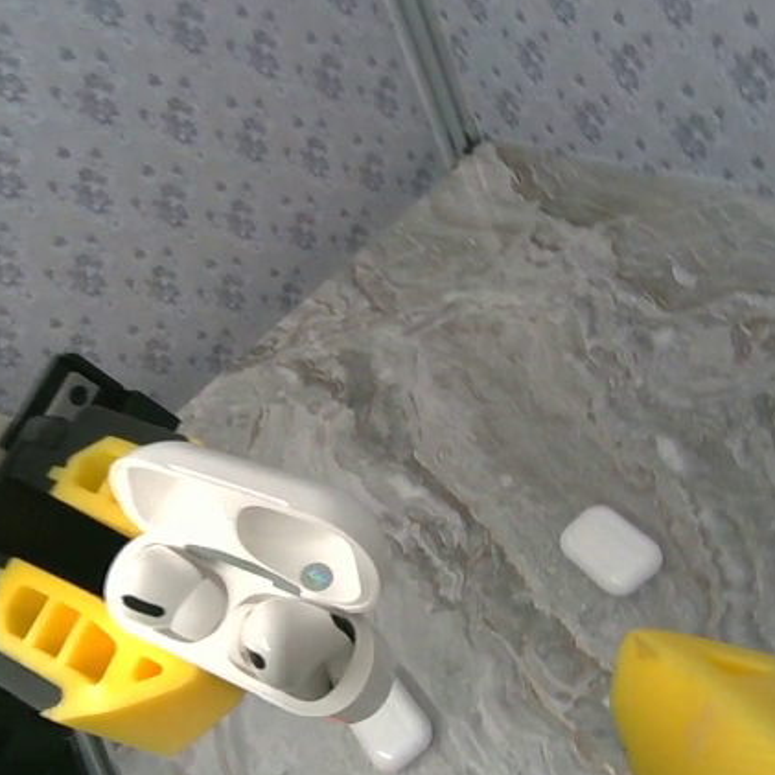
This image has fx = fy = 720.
With y measured upward from the image's bottom edge, which of the lid or the white earbud located at 295,645 comes first when sorting by y descending?
a) the white earbud
b) the lid
Answer:
b) the lid
To slide the lid toward the centre of the photo, which side of it should I push, left or right?
a) right
b) left
Answer:
b) left
